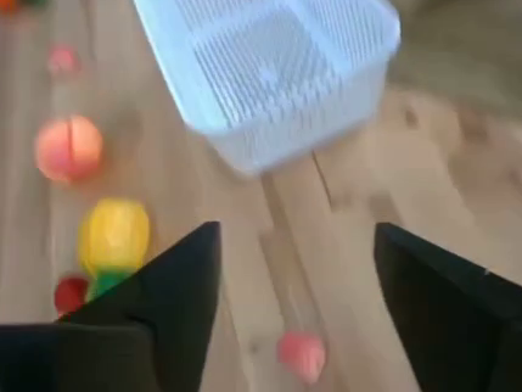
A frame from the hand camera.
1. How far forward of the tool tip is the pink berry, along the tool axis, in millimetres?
Approximately 94 millimetres
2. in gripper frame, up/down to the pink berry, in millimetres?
Down by 135 millimetres
